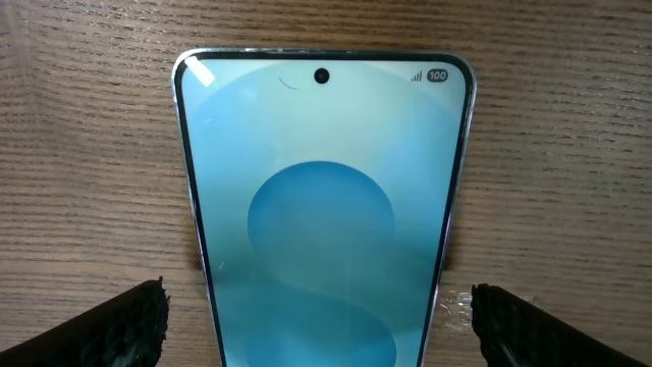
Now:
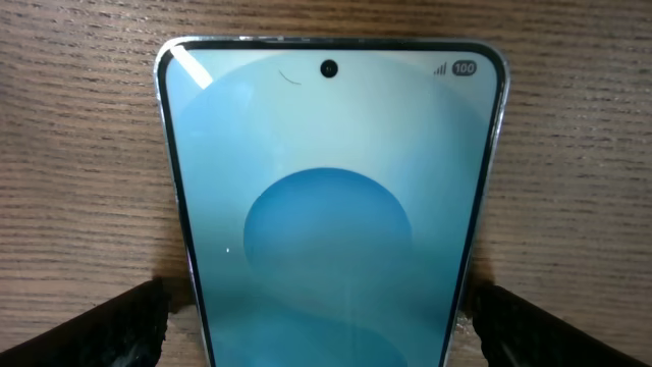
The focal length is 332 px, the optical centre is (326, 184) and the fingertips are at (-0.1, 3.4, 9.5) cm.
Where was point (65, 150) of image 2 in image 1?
[91, 145]
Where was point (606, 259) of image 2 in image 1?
[571, 244]
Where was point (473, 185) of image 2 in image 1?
[448, 176]
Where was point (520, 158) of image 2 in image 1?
[491, 153]
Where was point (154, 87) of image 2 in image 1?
[170, 90]
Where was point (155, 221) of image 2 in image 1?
[169, 209]
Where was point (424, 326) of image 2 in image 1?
[408, 304]
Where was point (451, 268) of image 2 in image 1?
[432, 251]
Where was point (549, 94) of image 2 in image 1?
[515, 97]
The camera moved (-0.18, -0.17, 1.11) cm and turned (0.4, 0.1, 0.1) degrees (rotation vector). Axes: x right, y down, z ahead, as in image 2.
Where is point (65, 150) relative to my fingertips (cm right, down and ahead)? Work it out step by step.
Same point in image 1: (91, 145)
Lens distortion: small
With the camera's turn undone = (91, 145) rotated by (-0.4, -0.1, -0.1) degrees = (90, 148)
Shift in x = 90 - 65 = 25 px
Pixels from centre = 90 - 326 = -236 px
Depth = (focal length * move right - pixels from centre * move ahead) / shift = (332 * (-0.18) - (-236) * 1.11) / 25 = (-59.76 - (-261.96)) / 25 = 202.2 / 25 = 8.1 cm
Right of the camera = (x - centre x) * depth / focal length = (65 - 326) * 8.1 / 332 = -6.4 cm
Down from the camera = (y - centre y) * depth / focal length = (150 - 184) * 8.1 / 332 = -0.8 cm
From the fingertips = (right, down, depth) - fingertips = (-6.4, -0.8, 8.1) - (-0.1, 3.4, 9.5) = (-6.3, -4.2, -1.4) cm
Between the fingers? no
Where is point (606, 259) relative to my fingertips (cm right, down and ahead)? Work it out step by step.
Same point in image 1: (571, 244)
Lens distortion: small
With the camera's turn undone = (571, 244) rotated by (-0.4, -0.1, -0.1) degrees = (571, 246)
Shift in x = 571 - 606 = -35 px
Pixels from centre = 571 - 326 = 245 px
Depth = (focal length * move right - pixels from centre * move ahead) / shift = (332 * (-0.18) - 245 * 1.11) / (-35) = (-59.76 - 271.95) / (-35) = -331.71 / (-35) = 9.5 cm
Right of the camera = (x - centre x) * depth / focal length = (606 - 326) * 9.5 / 332 = 8.0 cm
Down from the camera = (y - centre y) * depth / focal length = (259 - 184) * 9.5 / 332 = 2.1 cm
From the fingertips = (right, down, depth) - fingertips = (8.0, 2.1, 9.5) - (-0.1, 3.4, 9.5) = (8.1, -1.3, 0.0) cm
Between the fingers? no
